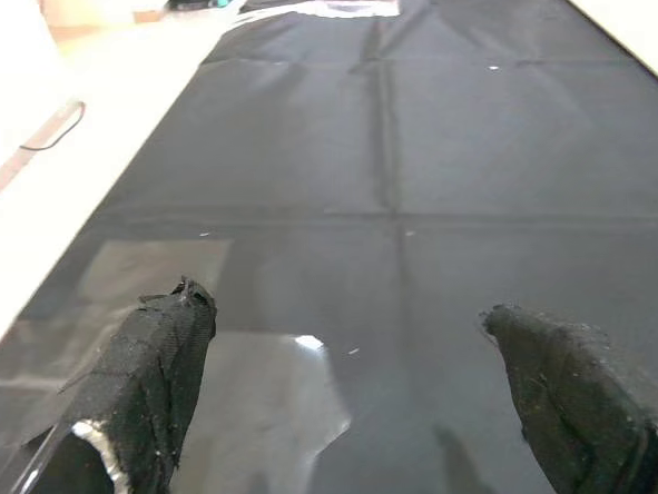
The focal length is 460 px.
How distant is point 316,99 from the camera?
39.9cm

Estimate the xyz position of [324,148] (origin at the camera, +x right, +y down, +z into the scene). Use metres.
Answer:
(-0.003, -0.073, 0.339)

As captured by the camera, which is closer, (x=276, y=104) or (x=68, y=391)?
(x=68, y=391)

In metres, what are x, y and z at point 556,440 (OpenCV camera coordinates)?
(0.039, 0.033, 0.077)

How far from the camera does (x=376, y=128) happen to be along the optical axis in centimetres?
36.1

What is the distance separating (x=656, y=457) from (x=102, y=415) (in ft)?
0.239

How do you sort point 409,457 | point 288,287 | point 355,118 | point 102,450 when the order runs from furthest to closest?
point 355,118 > point 288,287 > point 409,457 > point 102,450

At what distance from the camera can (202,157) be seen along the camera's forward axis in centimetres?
33.2

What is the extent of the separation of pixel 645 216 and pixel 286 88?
0.301 meters

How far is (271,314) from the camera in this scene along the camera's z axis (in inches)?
8.81

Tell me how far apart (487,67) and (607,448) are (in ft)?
1.465

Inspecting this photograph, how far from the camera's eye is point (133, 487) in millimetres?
64

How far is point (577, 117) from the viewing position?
1.221ft

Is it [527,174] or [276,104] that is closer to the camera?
[527,174]

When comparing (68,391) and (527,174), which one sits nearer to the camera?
(68,391)

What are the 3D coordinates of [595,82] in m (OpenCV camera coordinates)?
(0.246, -0.152, 0.419)

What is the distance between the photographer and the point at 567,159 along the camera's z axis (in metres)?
0.328

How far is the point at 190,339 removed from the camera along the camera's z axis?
0.086 m

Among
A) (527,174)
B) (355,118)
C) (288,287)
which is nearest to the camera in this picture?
(288,287)

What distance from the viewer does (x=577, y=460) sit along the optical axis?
0.072 m

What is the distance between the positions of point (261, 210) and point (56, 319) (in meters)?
0.127

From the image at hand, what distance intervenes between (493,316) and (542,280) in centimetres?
15.5

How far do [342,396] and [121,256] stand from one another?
152 millimetres
